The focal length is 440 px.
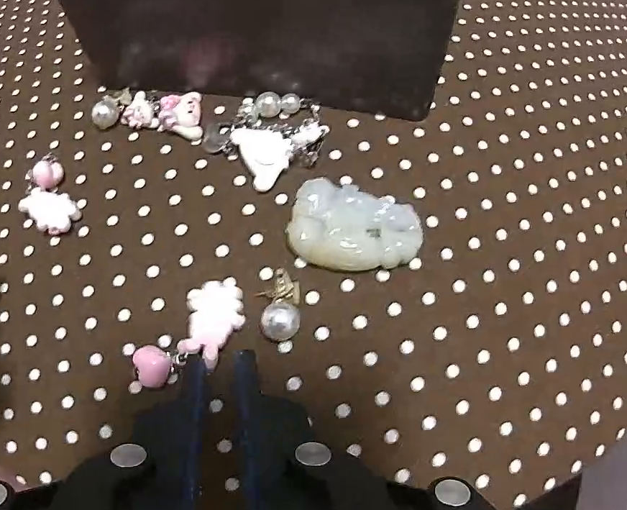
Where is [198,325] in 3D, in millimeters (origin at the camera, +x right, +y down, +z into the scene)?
(-34, 21, 129)

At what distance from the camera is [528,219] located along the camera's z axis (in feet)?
0.503

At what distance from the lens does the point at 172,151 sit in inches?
6.31

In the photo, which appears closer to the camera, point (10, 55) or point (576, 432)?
point (576, 432)

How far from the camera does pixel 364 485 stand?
0.073 m

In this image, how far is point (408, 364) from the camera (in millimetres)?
131

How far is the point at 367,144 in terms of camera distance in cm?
16.4

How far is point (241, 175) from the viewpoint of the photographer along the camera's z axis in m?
0.156

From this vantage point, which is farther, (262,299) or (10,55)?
(10,55)

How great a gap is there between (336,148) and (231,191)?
0.139 feet

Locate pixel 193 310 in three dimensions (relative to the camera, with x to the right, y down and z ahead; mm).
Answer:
(-37, 17, 135)

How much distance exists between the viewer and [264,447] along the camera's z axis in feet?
0.276

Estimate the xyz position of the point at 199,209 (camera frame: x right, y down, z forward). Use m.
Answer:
(-0.039, -0.016, 0.150)

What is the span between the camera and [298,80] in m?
0.160

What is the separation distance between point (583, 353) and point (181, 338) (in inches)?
5.42

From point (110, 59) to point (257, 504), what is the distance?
0.557 ft

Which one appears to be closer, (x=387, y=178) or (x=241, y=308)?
(x=241, y=308)

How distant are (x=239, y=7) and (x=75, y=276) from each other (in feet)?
0.357

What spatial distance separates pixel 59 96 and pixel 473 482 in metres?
0.227

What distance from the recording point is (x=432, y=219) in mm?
152

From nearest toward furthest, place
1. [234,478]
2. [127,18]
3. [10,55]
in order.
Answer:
[234,478] → [127,18] → [10,55]

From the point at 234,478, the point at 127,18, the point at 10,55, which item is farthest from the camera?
the point at 10,55

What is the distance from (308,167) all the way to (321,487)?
0.367ft
